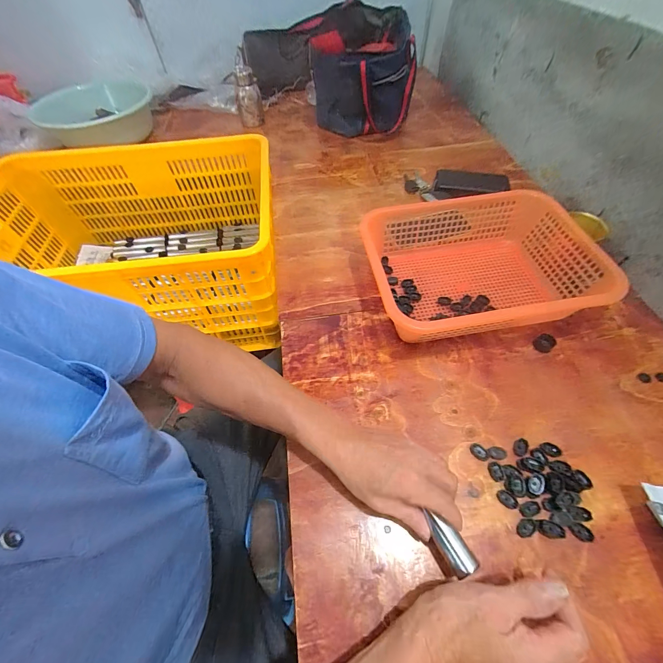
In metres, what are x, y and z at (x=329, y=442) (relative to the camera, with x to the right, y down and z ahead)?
(-0.003, 0.118, 0.326)

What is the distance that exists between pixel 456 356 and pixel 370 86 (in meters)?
0.73

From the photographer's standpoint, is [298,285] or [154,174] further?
[154,174]

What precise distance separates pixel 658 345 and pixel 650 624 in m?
0.36

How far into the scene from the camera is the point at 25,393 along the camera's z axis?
20.8 centimetres

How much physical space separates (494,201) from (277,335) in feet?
1.65

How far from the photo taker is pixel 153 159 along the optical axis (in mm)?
724

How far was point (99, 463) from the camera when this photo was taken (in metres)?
0.24

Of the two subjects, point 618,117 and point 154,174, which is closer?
point 618,117

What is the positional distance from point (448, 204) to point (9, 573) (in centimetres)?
61.3

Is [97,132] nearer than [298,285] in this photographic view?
No

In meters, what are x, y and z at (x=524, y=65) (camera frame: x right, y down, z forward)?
(0.434, -0.597, 0.691)

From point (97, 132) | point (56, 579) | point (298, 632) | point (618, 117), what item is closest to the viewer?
point (56, 579)

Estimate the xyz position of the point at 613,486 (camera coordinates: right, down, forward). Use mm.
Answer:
(329, 180, 358)

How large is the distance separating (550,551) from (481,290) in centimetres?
36.6

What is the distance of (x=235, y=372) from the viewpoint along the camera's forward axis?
1.156 feet

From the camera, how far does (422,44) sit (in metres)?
1.30

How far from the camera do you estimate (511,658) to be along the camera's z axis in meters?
0.23

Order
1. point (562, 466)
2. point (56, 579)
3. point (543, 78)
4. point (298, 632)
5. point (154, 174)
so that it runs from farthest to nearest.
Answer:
point (154, 174) > point (543, 78) > point (562, 466) > point (298, 632) > point (56, 579)

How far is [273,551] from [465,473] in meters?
0.72

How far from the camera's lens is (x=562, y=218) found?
0.49m

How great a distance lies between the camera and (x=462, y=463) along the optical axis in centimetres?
38.0

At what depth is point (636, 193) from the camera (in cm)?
50.1
